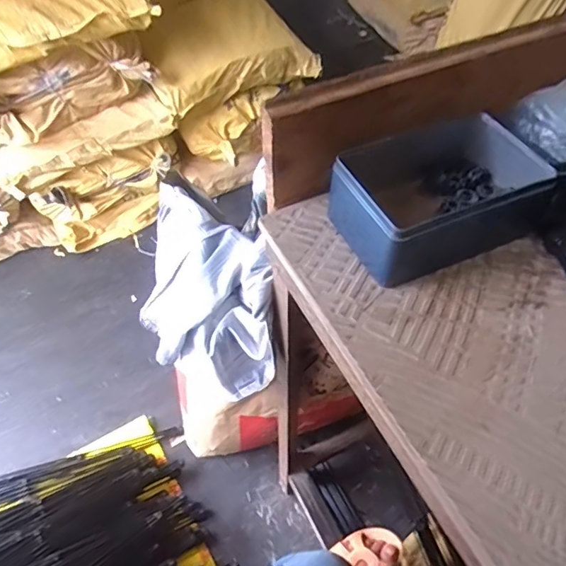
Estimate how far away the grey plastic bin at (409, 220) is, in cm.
42.1
